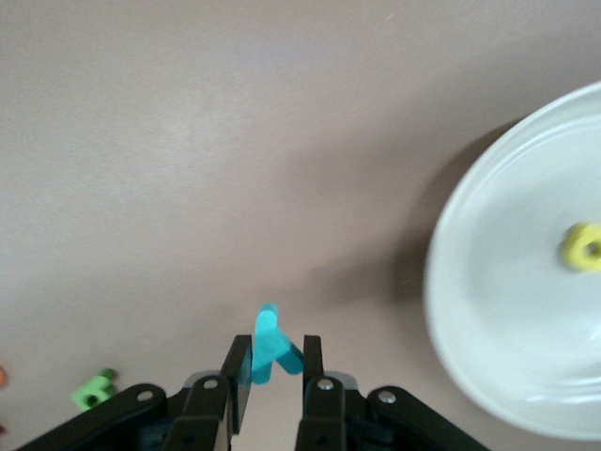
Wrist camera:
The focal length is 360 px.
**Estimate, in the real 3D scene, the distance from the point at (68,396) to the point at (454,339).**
268 mm

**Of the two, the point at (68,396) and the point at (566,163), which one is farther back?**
the point at (68,396)

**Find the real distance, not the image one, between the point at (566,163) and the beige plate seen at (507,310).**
89 mm

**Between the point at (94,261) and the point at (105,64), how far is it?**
121 mm

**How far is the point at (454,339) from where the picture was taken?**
211 mm

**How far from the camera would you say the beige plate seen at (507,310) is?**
217 mm

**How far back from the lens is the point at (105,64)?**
205 mm

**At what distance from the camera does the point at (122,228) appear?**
227 mm

